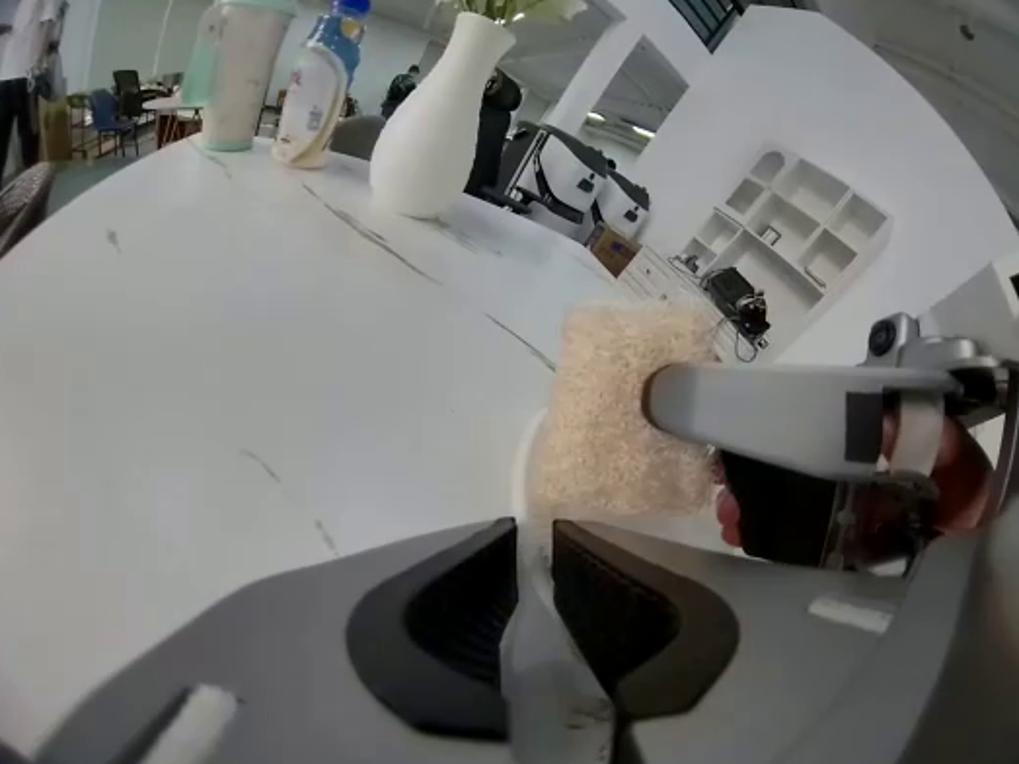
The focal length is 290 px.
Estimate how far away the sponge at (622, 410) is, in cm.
11.4
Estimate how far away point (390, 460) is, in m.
0.107
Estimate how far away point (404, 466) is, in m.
0.108
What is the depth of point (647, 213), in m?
2.414
